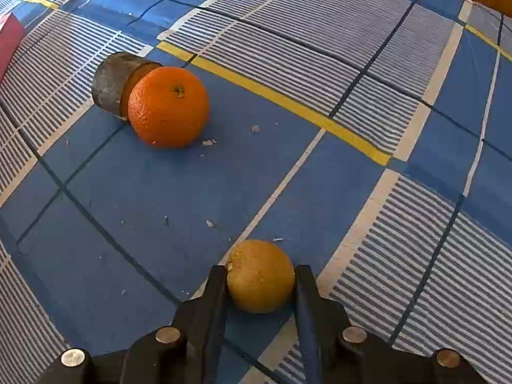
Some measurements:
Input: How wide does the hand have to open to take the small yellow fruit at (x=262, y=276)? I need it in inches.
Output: Somewhere near 0.9 in.
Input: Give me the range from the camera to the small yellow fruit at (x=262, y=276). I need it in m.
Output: Its depth is about 0.102 m.
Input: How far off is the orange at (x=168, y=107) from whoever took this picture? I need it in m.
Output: Roughly 0.129 m.
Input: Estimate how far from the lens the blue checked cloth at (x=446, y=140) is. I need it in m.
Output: Somewhere near 0.143 m.
